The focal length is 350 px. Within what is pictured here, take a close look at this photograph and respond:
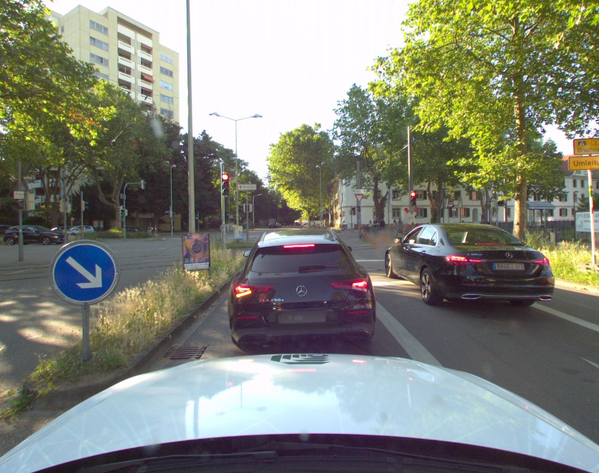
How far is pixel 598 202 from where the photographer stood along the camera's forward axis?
81.2 ft

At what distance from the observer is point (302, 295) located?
3.58 metres

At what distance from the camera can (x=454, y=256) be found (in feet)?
18.5

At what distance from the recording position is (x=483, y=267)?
5.35 metres

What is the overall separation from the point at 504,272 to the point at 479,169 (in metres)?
10.4

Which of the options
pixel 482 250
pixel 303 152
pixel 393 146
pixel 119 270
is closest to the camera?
pixel 119 270

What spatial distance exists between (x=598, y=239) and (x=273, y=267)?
24.8 meters

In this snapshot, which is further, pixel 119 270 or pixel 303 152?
pixel 303 152

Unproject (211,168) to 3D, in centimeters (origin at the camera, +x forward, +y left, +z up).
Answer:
(6221, 1594, 1207)

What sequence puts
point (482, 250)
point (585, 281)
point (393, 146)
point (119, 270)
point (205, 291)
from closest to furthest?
point (119, 270), point (482, 250), point (205, 291), point (585, 281), point (393, 146)

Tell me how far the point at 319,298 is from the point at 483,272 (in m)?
3.13

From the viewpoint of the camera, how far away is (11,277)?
11.1m

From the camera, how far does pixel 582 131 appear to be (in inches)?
575

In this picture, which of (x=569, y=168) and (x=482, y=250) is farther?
(x=569, y=168)

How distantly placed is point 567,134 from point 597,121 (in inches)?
50.9

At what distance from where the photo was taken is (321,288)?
3770mm

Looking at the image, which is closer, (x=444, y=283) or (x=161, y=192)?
(x=444, y=283)

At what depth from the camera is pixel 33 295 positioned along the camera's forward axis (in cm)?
820

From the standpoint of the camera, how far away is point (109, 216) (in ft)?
173

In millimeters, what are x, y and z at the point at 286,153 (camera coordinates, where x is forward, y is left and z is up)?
(62913, 2445, 14940)

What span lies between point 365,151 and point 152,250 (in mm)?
29620

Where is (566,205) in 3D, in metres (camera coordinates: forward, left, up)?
(70.55, -53.21, 6.17)

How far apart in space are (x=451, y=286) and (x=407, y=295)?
1.55 meters
